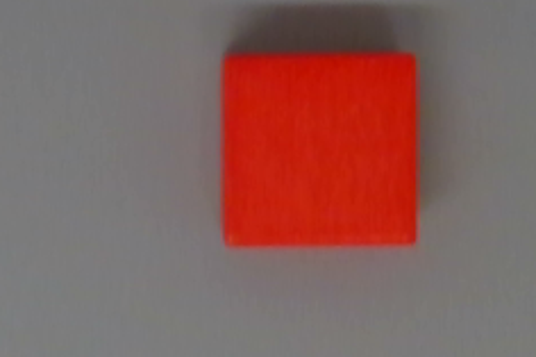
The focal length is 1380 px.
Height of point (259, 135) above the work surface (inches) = 0.7
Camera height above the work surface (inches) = 13.3
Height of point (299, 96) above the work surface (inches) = 0.7
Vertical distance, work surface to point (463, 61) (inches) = 0.0
